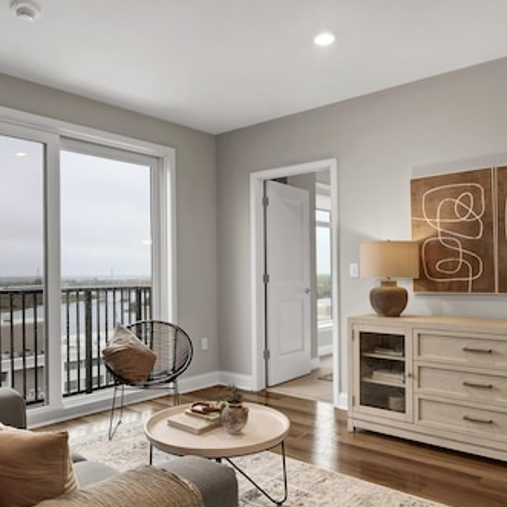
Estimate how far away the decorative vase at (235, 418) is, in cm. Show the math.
Opposite edges: (235, 402), (235, 435)
True size ≈ 14.6 cm
Apparent size = 435 - 402 = 33 px
Focal length ≈ 490 px
Distance from the camera = focal length × true size / apparent size = 490 × 14.6 / 33 = 216.8 cm
